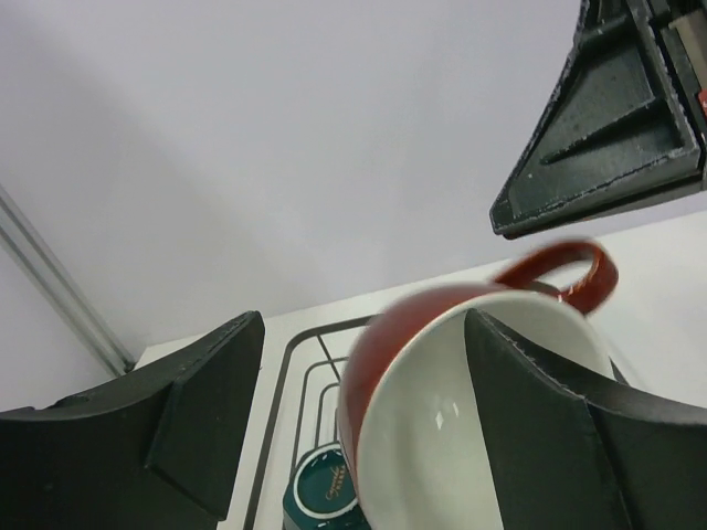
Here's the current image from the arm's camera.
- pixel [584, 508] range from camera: 7.0cm
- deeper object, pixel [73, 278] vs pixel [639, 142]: pixel [73, 278]
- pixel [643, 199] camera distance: 17.7cm
